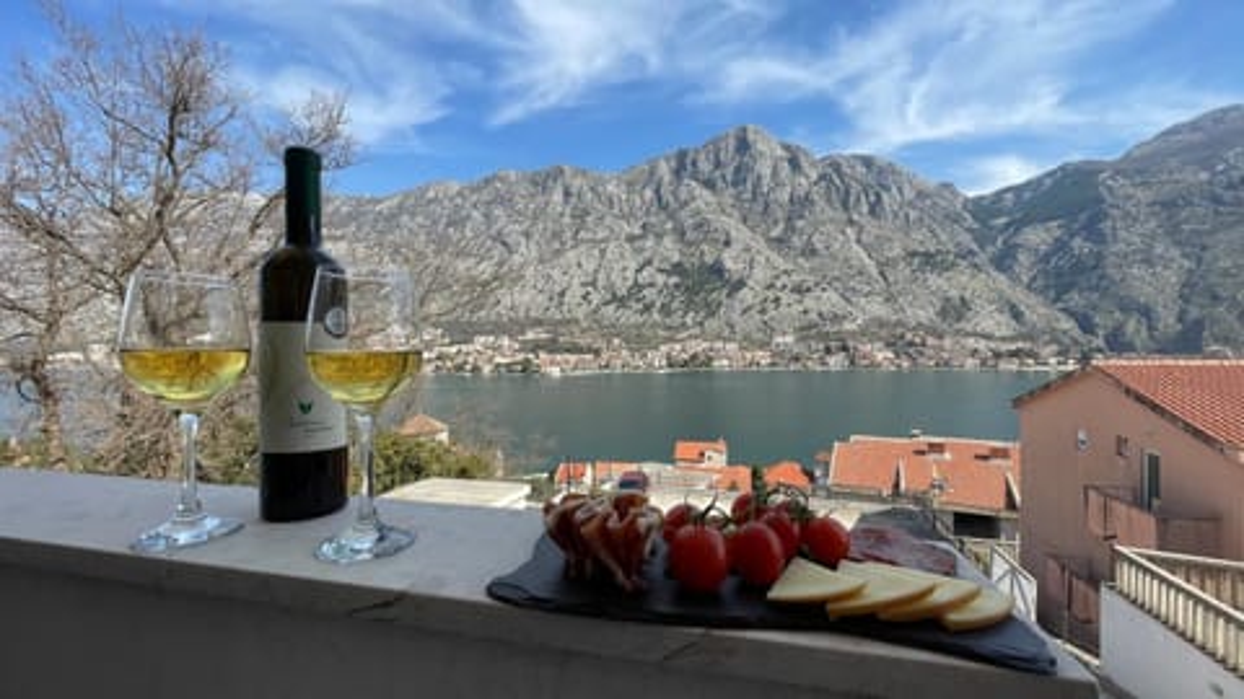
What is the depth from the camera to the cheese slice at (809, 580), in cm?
46.6
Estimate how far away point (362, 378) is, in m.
0.61
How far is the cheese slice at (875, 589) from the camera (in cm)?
43.9
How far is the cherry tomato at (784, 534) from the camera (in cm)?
52.8
